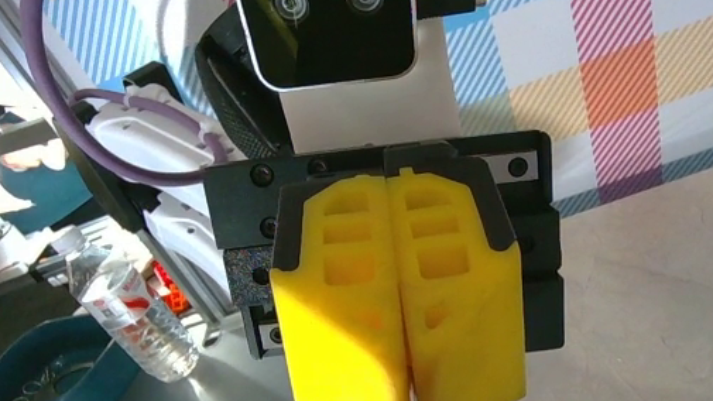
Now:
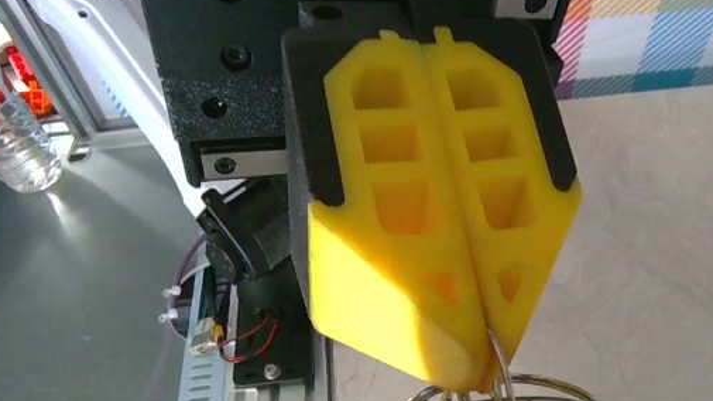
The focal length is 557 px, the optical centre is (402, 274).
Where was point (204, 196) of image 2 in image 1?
hidden
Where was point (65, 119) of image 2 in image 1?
[199, 310]
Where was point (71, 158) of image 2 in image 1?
[205, 344]
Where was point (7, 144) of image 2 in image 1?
[153, 342]
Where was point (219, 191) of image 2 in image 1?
hidden
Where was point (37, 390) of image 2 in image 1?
out of view
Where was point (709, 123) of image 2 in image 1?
out of view
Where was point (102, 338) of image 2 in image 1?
out of view
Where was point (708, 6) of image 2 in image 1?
out of view
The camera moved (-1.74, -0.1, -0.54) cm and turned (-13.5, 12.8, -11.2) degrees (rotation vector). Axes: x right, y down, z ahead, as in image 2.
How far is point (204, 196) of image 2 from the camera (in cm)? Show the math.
In image 1: hidden, so can't triangulate
Depth ≈ 39.9 cm
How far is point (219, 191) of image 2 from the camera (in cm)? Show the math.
In image 1: hidden, so can't triangulate
Depth ≈ 41.2 cm
